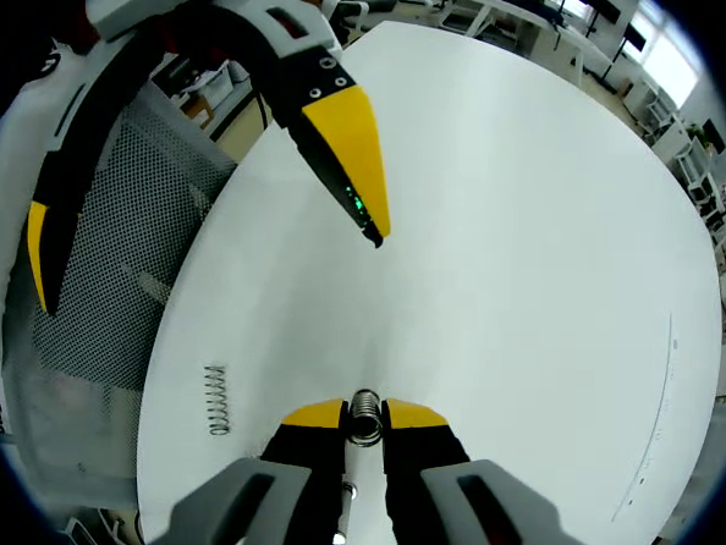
Given the spring near x=364, y=418 and the surface at x=359, y=130, the farther one from the lens is the spring near x=364, y=418.
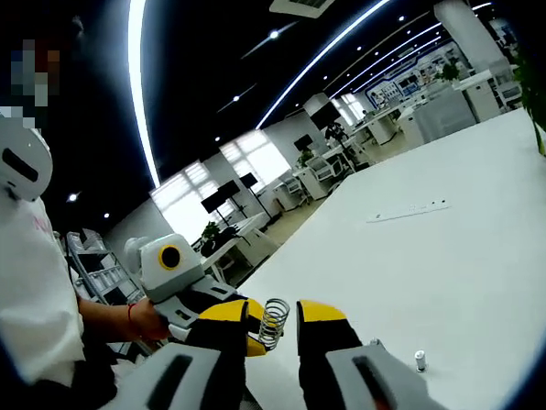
Given the surface at x=388, y=254 and the surface at x=278, y=319, the farther one from the lens is the surface at x=388, y=254.
